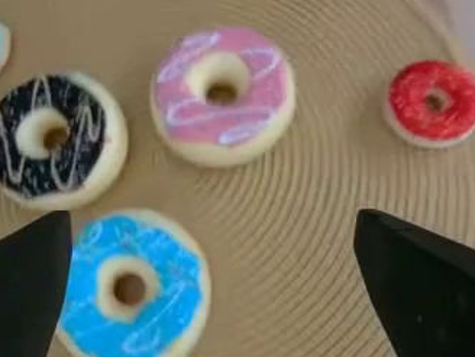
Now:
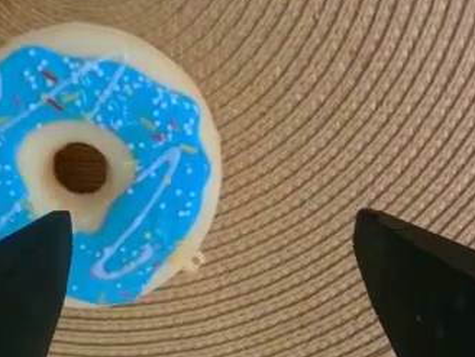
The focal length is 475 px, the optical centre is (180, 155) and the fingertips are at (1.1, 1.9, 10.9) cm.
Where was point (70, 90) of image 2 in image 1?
[135, 239]
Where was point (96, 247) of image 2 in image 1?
[126, 331]
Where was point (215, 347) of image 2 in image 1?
out of view
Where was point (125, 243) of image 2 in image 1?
[144, 332]
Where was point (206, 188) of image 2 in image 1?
[197, 309]
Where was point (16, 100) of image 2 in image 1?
[107, 240]
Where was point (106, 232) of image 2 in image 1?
[135, 325]
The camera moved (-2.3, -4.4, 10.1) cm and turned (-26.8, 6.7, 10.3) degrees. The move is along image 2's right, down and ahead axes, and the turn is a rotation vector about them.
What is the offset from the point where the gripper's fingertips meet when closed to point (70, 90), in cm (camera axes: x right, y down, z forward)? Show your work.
Same point in image 1: (135, 239)
Lens distortion: small
Corrected for the turn = (135, 239) rotated by (26.8, -6.7, -10.3) degrees = (71, 25)
Disparity in y = 25 − 90 = -65 px
Pixels from centre = 25 − 155 = -130 px
Depth = (focal length × move down − pixels from centre × move ahead) / disparity = (475 × (-4.4) − (-130) × 10.1) / (-65) = (-2090 − (-1313)) / (-65) = -777 / (-65) = 12.0 cm
Right of the camera = (x − centre x) × depth / focal length = (70 − 180) × 12.0 / 475 = -2.8 cm
Down from the camera = (y − centre y) × depth / focal length = (90 − 155) × 12.0 / 475 = -1.6 cm
Offset = (right, down, depth) − fingertips = (-2.8, -1.6, 12.0) − (1.1, 1.9, 10.9) = (-3.9, -3.5, 1.1) cm
Between the fingers? no
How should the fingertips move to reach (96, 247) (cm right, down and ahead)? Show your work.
Same point in image 1: (126, 331)
Lens distortion: small
Corrected for the turn = (126, 331) rotated by (26.8, -6.7, -10.3) degrees = (85, 114)
Disparity in y = 114 − 247 = -133 px
Pixels from centre = 114 − 155 = -41 px
Depth = (focal length × move down − pixels from centre × move ahead) / disparity = (475 × (-4.4) − (-41) × 10.1) / (-133) = (-2090 − (-414.1)) / (-133) = -1675.9 / (-133) = 12.6 cm
Right of the camera = (x − centre x) × depth / focal length = (96 − 180) × 12.6 / 475 = -2.2 cm
Down from the camera = (y − centre y) × depth / focal length = (247 − 155) × 12.6 / 475 = 2.4 cm
Offset = (right, down, depth) − fingertips = (-2.2, 2.4, 12.6) − (1.1, 1.9, 10.9) = (-3.3, 0.5, 1.7) cm
Between the fingers? maybe
